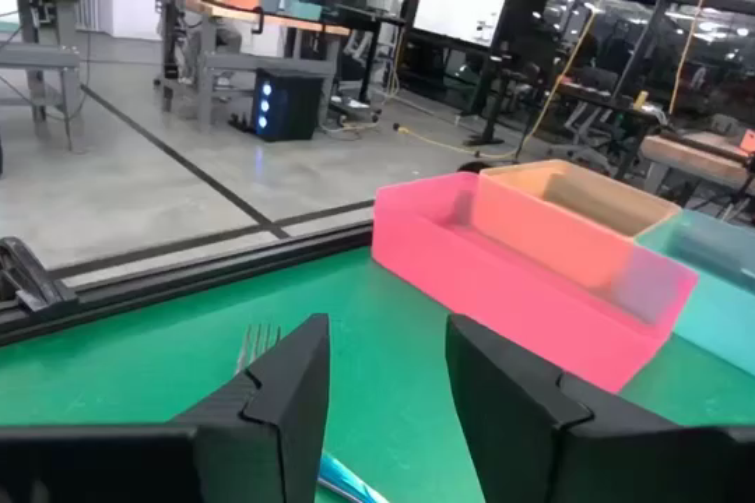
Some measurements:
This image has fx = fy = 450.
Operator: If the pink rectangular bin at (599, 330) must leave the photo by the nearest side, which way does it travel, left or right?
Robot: Right.
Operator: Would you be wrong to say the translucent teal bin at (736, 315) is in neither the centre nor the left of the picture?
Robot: No.
